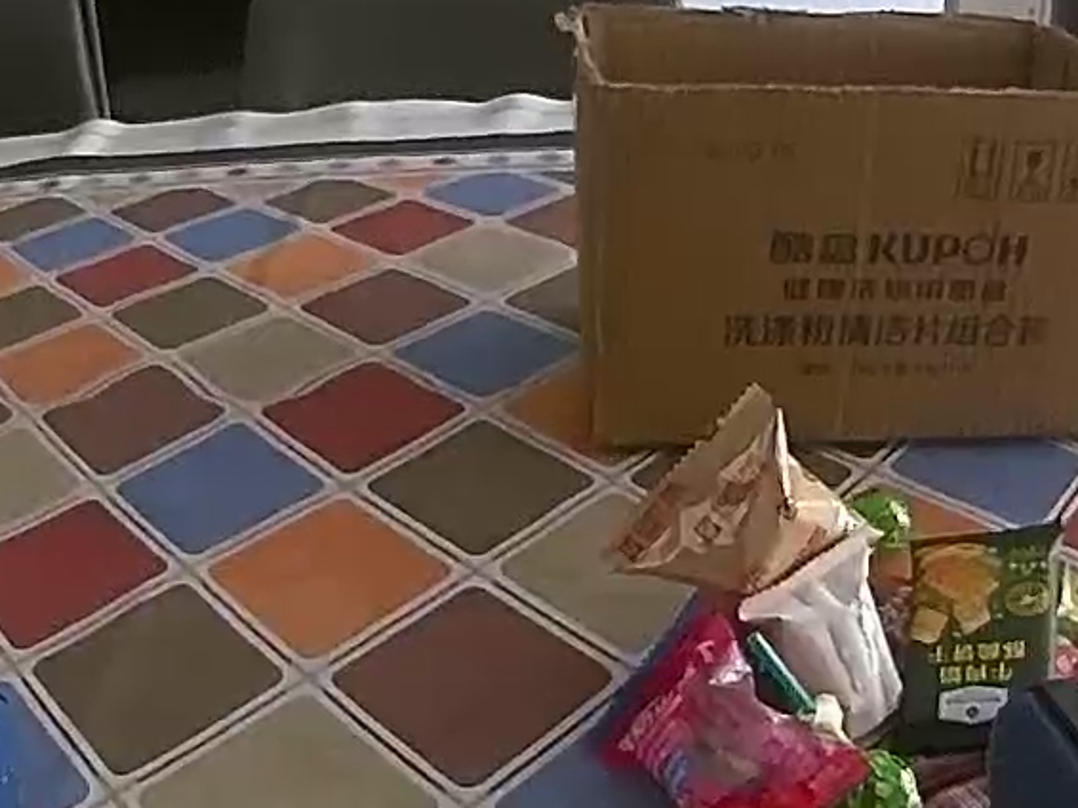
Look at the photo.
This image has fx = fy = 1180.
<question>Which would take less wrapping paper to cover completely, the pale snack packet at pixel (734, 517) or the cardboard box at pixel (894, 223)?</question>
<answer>the pale snack packet</answer>
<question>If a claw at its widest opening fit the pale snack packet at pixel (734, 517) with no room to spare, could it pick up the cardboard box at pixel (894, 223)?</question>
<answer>no</answer>
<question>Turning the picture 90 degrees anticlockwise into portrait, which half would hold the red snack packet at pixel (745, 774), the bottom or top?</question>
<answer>top</answer>
